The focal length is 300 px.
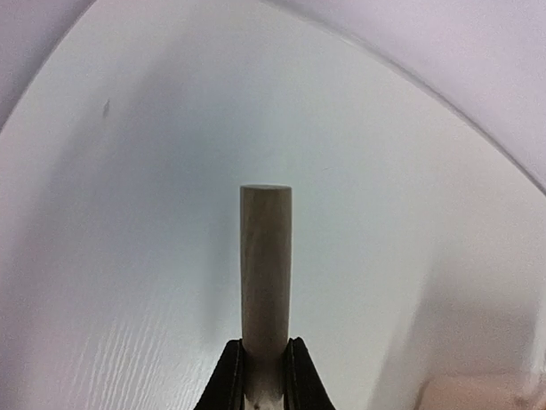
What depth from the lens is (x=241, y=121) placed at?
276 millimetres

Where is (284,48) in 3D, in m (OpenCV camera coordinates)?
(0.013, -0.177, 0.311)

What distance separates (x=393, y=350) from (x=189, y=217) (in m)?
0.24

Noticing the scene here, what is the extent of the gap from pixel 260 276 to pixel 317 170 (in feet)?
0.72

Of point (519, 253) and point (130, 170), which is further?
point (519, 253)

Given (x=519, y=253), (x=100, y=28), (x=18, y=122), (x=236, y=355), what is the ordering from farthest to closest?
(x=519, y=253) > (x=100, y=28) > (x=18, y=122) > (x=236, y=355)

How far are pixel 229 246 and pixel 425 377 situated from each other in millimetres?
269

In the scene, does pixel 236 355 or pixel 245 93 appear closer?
pixel 236 355

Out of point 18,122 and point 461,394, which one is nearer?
point 18,122

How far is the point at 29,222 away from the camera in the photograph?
0.664 feet

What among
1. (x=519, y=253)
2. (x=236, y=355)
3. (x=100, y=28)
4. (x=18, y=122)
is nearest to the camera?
(x=236, y=355)

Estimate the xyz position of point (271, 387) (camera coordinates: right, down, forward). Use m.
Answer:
(0.000, 0.045, 0.066)

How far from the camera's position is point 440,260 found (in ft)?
1.03

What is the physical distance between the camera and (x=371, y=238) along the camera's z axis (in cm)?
29.1

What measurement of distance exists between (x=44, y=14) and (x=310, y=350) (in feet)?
1.35

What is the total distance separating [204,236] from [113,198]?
0.08 metres

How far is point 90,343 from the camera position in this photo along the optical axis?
0.20m

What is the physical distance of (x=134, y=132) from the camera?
0.25 meters

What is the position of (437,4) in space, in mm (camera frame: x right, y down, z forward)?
(173, -205, 233)

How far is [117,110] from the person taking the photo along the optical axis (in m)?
0.24

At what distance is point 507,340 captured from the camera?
13.10 inches

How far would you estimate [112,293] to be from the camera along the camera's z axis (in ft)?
0.70

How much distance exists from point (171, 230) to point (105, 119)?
120 millimetres
